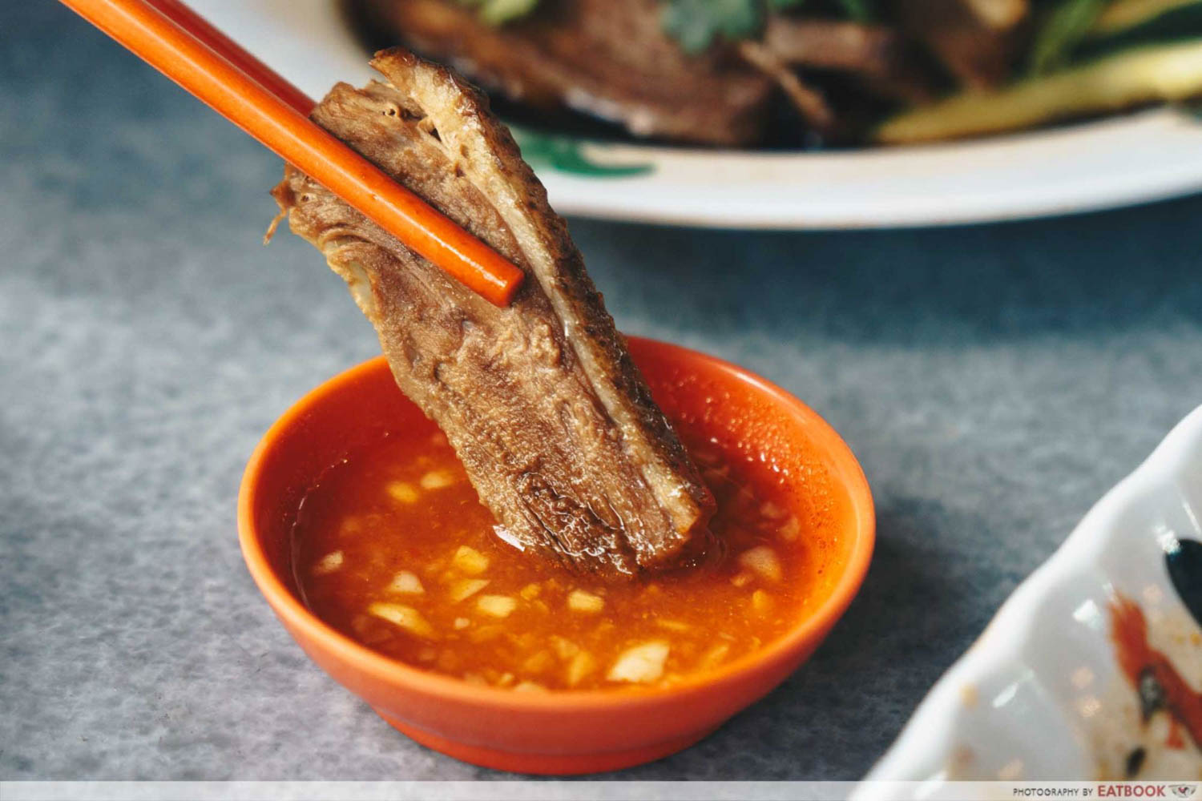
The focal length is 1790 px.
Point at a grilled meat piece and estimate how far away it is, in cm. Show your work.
Position in the image: (507, 360)
Edge pixels: (348, 86), (648, 565)
Size in the image = √((648 - 348)² + (565 - 86)²) = 565 px
True size ≈ 7.4 cm
Distance from the camera = focal length · true size / size in the image = 1790 · 7.4 / 565 = 23.4 cm
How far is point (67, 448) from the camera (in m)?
0.29
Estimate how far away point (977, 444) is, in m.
0.30
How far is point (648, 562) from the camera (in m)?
0.23
